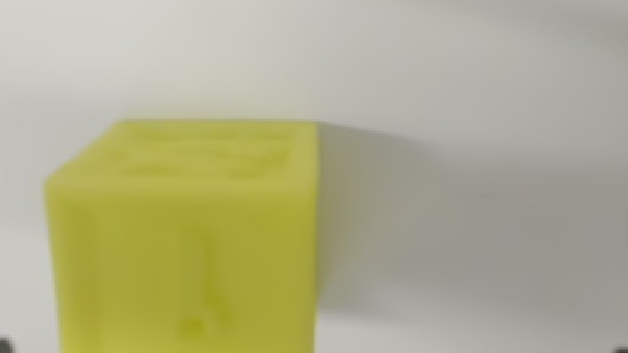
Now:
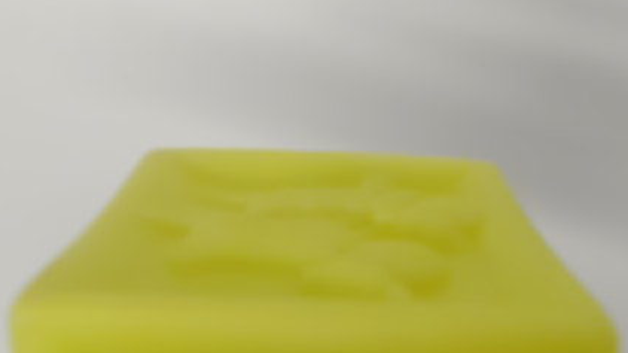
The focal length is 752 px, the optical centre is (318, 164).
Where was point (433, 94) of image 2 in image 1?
[410, 258]
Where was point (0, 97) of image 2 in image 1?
out of view
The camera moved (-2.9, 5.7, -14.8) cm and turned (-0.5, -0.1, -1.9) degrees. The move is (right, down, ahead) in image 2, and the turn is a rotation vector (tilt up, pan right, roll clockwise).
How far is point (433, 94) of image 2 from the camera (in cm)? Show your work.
Same point in image 1: (410, 258)
Lens distortion: small
Without the rotation = (410, 258) rotated by (0.5, 0.1, 1.9) degrees = (408, 254)
Parallax in y = 254 - 94 = 160 px
Pixels from centre = 254 - 164 = 90 px
Depth = (focal length * move down - pixels from centre * move ahead) / parallax = (752 * 5.7 - 90 * (-14.8)) / 160 = (4286.4 - (-1332)) / 160 = 5618.4 / 160 = 35.1 cm
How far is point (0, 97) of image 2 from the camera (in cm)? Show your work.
Same point in image 1: out of view, so can't triangulate
Estimated depth ≈ 35.9 cm
